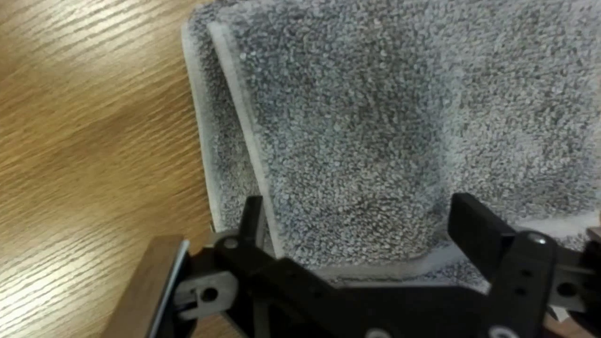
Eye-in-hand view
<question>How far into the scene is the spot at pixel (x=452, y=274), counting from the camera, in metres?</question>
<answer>Approx. 0.183 m</answer>
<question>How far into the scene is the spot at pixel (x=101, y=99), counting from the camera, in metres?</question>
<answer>Approx. 0.167 m</answer>
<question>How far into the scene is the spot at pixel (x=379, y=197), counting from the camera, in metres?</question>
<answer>Approx. 0.172 m</answer>
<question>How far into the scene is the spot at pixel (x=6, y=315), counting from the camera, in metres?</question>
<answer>Approx. 0.200 m</answer>
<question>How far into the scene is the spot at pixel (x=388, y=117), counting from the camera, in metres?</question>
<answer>Approx. 0.159 m</answer>
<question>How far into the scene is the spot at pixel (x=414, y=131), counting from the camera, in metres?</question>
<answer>Approx. 0.161 m</answer>
